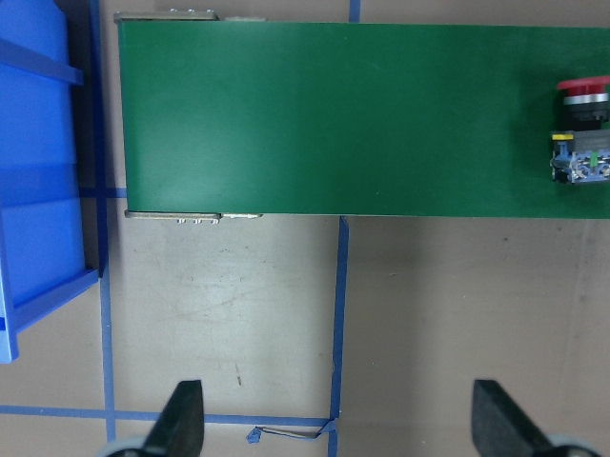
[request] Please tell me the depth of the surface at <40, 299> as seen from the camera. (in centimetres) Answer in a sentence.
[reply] The surface at <40, 299> has a depth from the camera of 35.6 centimetres.
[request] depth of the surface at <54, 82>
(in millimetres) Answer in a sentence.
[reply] The distance between the lens and the surface at <54, 82> is 382 millimetres.
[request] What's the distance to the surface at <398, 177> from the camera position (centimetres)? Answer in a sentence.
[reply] Along the camera's viewing axis, the surface at <398, 177> is 36.3 centimetres out.
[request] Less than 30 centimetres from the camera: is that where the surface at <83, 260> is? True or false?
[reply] False
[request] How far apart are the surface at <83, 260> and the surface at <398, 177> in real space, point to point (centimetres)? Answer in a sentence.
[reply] A straight line from the surface at <83, 260> to the surface at <398, 177> would be 31.7 centimetres long.
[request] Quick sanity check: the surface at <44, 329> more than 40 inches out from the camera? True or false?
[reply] False
